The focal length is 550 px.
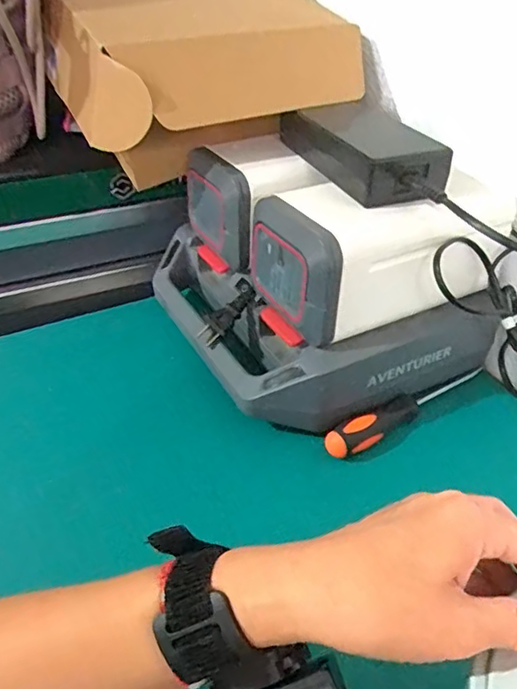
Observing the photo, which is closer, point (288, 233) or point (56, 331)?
point (288, 233)

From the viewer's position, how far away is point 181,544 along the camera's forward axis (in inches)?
9.52

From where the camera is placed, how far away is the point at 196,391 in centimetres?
59.7

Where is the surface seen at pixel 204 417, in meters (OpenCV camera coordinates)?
(-0.060, 0.081, 0.613)

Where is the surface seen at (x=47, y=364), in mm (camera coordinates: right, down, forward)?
(-216, 21, 558)

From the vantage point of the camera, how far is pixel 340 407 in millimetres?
443

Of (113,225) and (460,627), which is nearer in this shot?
(460,627)

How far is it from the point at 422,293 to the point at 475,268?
6.5 cm

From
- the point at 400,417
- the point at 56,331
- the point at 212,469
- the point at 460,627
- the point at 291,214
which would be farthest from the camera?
the point at 212,469

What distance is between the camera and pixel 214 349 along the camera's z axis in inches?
19.28

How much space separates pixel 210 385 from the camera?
59.1cm

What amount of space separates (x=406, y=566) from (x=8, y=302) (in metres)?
0.576

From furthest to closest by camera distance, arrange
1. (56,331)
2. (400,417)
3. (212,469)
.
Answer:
(212,469)
(56,331)
(400,417)

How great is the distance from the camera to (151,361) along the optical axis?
572 mm

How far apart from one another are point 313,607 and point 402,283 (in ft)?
0.932

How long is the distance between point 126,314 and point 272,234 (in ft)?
0.755

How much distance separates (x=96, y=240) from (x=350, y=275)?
0.371m

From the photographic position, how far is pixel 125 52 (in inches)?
20.03

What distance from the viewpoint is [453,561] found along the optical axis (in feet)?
0.715

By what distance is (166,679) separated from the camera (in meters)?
0.226

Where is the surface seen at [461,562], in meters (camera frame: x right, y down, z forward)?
(0.082, 0.088, 0.221)

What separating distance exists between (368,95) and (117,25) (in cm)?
25.3

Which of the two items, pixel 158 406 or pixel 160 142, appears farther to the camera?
pixel 158 406
